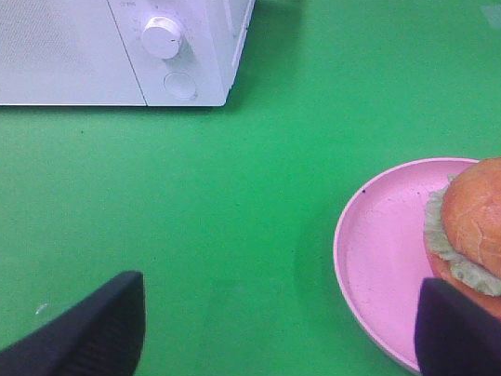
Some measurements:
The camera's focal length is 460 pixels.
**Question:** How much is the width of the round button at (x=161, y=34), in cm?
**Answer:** about 3.6 cm

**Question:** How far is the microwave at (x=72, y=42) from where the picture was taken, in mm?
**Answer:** about 466 mm

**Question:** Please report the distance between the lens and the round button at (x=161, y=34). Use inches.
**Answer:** about 17.2 in

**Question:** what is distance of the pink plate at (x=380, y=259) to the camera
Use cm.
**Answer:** about 38.5 cm

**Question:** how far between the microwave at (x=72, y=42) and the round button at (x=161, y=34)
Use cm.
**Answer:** about 10.0 cm

